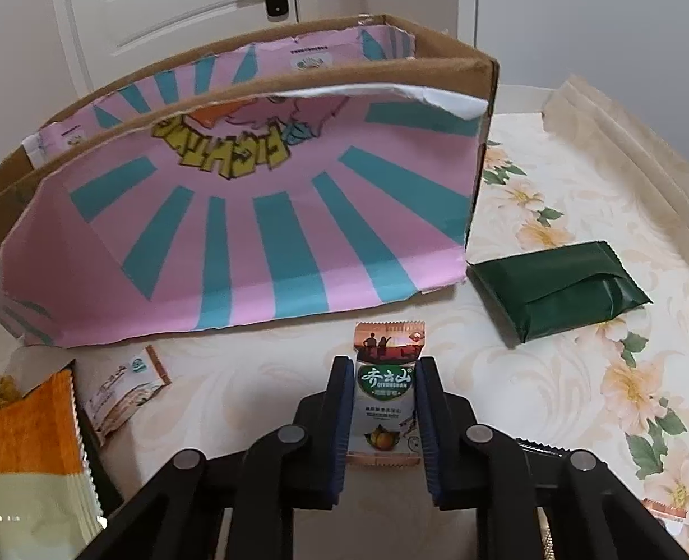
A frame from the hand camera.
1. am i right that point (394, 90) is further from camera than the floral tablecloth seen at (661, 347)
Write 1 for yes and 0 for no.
0
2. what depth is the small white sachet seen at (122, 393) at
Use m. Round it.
0.13 m.
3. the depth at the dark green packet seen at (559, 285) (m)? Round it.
0.13 m.
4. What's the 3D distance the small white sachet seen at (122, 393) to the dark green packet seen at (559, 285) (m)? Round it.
0.21 m.
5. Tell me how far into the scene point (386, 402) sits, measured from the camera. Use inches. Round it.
5 in.
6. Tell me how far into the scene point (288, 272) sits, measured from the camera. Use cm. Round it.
14 cm.
